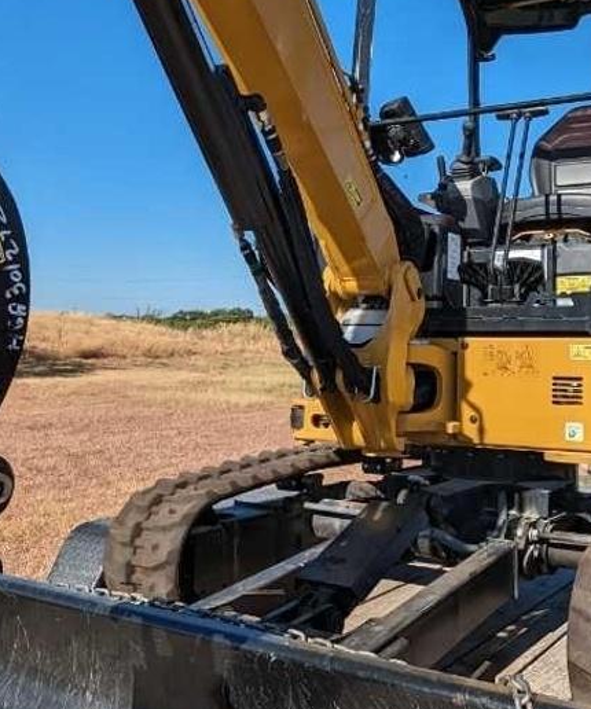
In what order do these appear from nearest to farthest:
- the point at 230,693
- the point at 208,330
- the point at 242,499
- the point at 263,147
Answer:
the point at 230,693 → the point at 263,147 → the point at 242,499 → the point at 208,330

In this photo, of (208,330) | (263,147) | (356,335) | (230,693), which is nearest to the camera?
(230,693)

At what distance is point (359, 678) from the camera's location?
2532 mm

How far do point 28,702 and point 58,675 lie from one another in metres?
0.15

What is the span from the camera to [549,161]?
5.36m

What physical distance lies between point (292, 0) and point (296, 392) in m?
21.3

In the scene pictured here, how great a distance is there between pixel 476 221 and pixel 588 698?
8.19 ft

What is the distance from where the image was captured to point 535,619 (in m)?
4.91

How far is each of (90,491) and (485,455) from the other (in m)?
6.65

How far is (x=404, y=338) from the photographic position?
4248 millimetres

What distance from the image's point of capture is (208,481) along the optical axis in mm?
4715

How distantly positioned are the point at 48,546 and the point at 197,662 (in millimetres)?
5410

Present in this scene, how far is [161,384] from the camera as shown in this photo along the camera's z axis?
27.5 meters

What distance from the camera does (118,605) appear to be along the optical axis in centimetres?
307

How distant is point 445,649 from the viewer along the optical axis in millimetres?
3684

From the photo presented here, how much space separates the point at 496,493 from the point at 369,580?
115 cm

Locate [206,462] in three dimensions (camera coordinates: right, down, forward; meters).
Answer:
(-1.01, 1.23, 12.51)

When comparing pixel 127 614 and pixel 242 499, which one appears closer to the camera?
pixel 127 614

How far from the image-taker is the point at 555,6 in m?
5.87

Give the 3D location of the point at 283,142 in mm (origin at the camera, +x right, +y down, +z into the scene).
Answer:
(-41, -780, 3679)

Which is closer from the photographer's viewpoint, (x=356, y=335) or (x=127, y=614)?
(x=127, y=614)

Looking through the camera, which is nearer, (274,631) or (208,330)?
(274,631)

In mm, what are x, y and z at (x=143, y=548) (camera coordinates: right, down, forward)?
(-599, 769, 4357)
